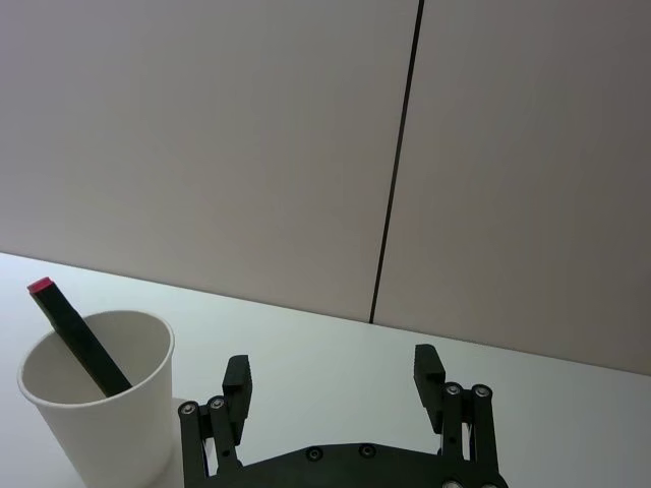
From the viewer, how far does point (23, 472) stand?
0.31 m

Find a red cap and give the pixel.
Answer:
(42, 286)

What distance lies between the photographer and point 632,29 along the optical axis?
11.63 inches

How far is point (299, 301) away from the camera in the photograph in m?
0.49

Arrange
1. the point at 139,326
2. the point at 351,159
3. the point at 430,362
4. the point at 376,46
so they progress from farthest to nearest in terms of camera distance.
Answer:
the point at 351,159, the point at 376,46, the point at 139,326, the point at 430,362

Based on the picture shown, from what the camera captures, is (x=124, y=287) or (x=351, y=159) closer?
(x=351, y=159)

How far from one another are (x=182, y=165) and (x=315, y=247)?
0.17 m

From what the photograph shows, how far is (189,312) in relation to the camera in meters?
0.47

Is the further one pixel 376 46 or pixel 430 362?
pixel 376 46

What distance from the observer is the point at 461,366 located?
0.43m

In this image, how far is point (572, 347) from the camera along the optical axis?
0.44 metres

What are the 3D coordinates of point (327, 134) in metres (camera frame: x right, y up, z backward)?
(0.004, 0.105, -0.383)

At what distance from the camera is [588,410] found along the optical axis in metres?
0.39

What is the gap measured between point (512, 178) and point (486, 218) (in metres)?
0.04

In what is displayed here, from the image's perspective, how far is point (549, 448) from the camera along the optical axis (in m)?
0.36

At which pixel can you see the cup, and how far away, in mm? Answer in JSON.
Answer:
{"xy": [103, 417], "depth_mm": 232}

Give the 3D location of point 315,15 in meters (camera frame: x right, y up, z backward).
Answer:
(-0.006, 0.194, -0.337)

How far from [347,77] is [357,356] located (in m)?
0.28

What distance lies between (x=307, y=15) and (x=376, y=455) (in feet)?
1.12
